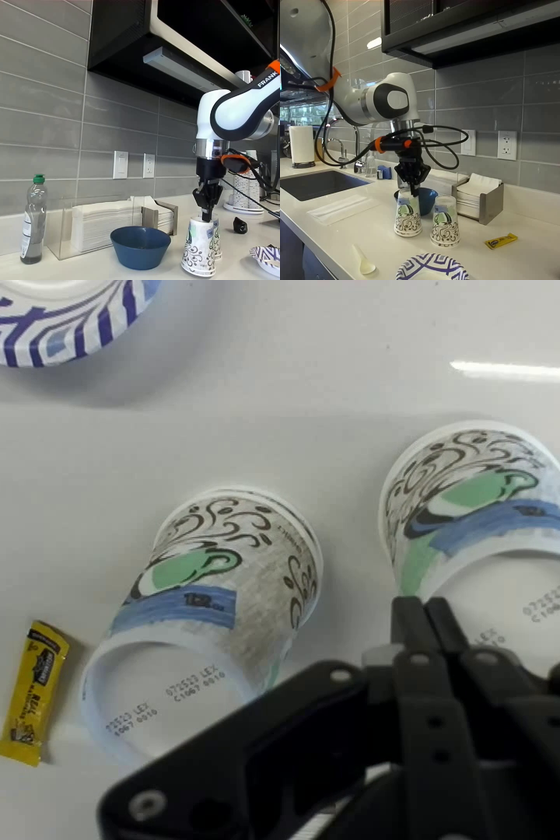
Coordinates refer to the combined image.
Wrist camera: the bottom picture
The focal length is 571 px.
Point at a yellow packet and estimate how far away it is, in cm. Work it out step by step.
Location: (35, 692)
Edges: (14, 687), (53, 698)
Apparent size = sqrt((53 - 14)^2 + (698 - 687)^2) = 41 px
Actual size ≈ 2.6 cm
Distance from the camera = focal length * actual size / apparent size = 571 * 2.6 / 41 = 36.2 cm
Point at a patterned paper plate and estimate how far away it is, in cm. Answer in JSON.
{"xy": [29, 326], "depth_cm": 24.3}
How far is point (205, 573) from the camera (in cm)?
21.7
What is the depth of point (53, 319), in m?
0.246
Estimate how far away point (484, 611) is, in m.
0.179
